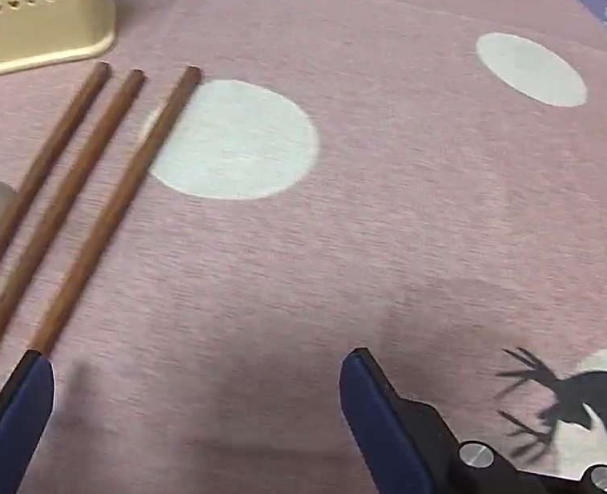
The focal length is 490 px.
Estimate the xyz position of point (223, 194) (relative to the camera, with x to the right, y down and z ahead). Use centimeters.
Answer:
(-2.8, -1.9, 17.4)

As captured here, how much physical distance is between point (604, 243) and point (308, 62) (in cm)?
15.9

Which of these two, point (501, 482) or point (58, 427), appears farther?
point (58, 427)

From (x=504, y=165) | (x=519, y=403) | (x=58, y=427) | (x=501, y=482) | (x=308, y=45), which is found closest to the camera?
(x=501, y=482)

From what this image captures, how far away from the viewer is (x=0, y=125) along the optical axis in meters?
0.185

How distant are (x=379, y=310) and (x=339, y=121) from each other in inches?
3.43

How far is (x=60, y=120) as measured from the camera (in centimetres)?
18.3

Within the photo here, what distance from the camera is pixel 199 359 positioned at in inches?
5.42

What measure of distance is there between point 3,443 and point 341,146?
15.9 cm

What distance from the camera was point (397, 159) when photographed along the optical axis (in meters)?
0.193

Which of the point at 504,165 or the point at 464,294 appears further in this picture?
the point at 504,165

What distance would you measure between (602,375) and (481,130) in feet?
0.387

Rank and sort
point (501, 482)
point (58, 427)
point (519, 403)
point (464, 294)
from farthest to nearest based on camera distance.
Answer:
point (464, 294) → point (519, 403) → point (58, 427) → point (501, 482)

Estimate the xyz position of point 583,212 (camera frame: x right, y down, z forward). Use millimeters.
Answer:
(124, -13, 190)

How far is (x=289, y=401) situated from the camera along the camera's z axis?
13.4 cm

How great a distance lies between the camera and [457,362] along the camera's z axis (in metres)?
0.146

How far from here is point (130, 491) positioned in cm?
11.3

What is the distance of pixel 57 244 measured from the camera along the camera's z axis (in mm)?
153

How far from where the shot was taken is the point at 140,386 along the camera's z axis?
0.428 ft

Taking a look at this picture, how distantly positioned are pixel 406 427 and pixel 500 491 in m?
0.024

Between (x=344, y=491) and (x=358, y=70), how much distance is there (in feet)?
0.599

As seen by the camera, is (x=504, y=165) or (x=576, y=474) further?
(x=504, y=165)

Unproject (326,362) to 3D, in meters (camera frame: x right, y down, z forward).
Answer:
(0.007, 0.033, 0.142)
